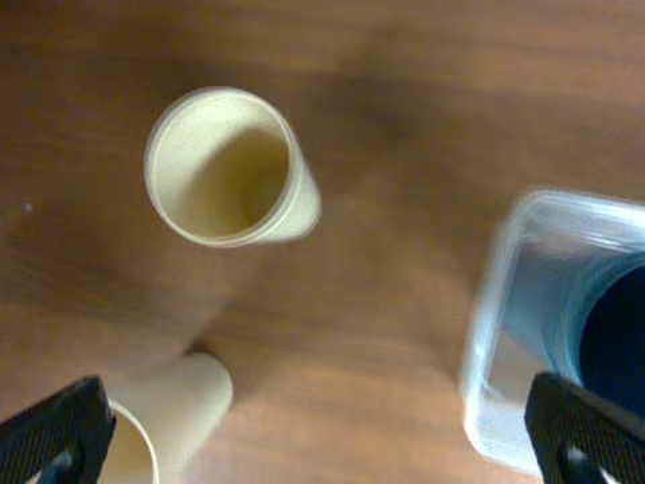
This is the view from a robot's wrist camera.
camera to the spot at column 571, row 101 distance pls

Around 38.7 centimetres.

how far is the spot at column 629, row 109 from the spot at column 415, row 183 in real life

~19.6 centimetres

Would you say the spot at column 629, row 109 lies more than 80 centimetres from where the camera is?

No

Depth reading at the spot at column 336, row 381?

Roughly 40.6 centimetres.

